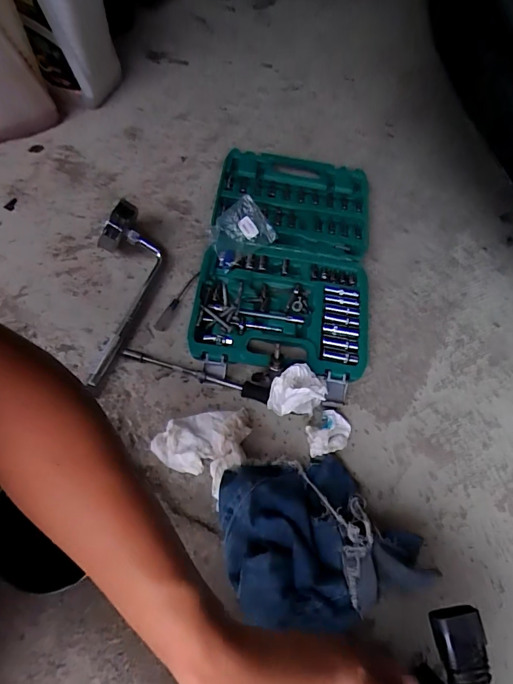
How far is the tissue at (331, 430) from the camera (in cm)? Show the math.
Edges: (327, 408), (327, 455)
Real size across the view ~ 5.9 cm
Size in pixels = 455 - 408 = 47 px
Focal length ~ 400 px
Distance = focal length * real size / size in pixels = 400 * 5.9 / 47 = 50.2 cm
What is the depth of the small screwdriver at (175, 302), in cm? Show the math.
Edges: (198, 271), (158, 331)
Real size across the view ~ 10.4 cm
Size in pixels = sqrt((198 - 158)**2 + (331 - 271)**2) = 72 px
Distance = focal length * real size / size in pixels = 400 * 10.4 / 72 = 57.8 cm
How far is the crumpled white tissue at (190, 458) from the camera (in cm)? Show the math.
Edges: (150, 441), (218, 498)
Real size across the view ~ 11.0 cm
Size in pixels = sqrt((218 - 150)**2 + (498 - 441)**2) = 89 px
Distance = focal length * real size / size in pixels = 400 * 11.0 / 89 = 49.4 cm
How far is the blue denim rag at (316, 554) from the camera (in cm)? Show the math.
Edges: (228, 572), (440, 572)
Real size across the view ~ 24.1 cm
Size in pixels = 440 - 228 = 212 px
Distance = focal length * real size / size in pixels = 400 * 24.1 / 212 = 45.5 cm
